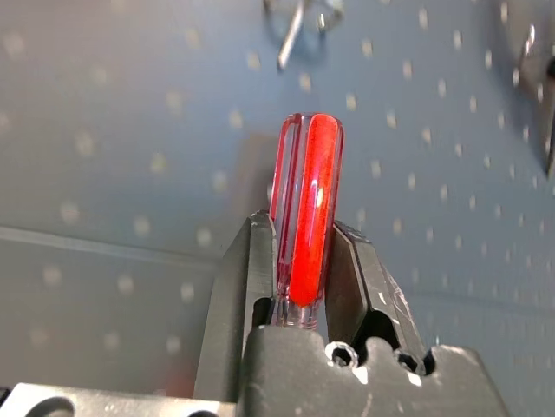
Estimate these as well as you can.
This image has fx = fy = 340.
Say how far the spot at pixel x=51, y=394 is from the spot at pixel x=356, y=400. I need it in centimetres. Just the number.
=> 4.7
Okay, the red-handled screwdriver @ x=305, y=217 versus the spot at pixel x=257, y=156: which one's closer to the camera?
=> red-handled screwdriver @ x=305, y=217
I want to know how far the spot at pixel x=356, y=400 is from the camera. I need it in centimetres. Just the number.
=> 5.4
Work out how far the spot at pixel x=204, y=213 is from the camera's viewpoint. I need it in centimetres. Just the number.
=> 13.6
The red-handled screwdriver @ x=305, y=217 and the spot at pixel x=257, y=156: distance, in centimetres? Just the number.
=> 4.4
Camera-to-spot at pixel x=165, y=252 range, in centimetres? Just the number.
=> 13.3
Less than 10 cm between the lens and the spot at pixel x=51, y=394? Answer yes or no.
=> yes
